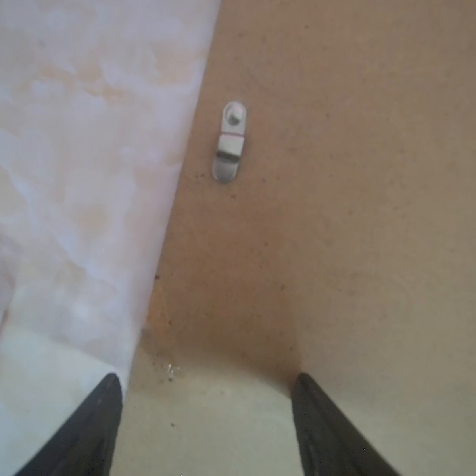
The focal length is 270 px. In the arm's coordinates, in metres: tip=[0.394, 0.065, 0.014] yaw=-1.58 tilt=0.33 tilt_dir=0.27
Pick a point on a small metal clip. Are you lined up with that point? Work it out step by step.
Small metal clip: at (234, 113)
Where the gripper would land: (203, 381)
Offset right in the image ≈ 0.010 m
Offset up in the image ≈ 0.088 m
Image right, in the arm's axes = (cos(yaw), sin(yaw)) = (cos(-1.58), sin(-1.58)) = (-0.009, -1.000)
Image up, in the arm's axes = (-sin(yaw), cos(yaw)) = (1.000, -0.009)
Move = offset right * image right + offset up * image up = 0.010 * (-0.009, -1.000) + 0.088 * (1.000, -0.009) = (0.088, -0.011) m
Goal = tip + move = (0.394, 0.065) + (0.088, -0.011) = (0.482, 0.054) m
Length of the move = sqrt(0.088^2 + (-0.011)^2) = 0.089 m
Lined up (within 0.02 m)? 0.089 >= 0.02, so no
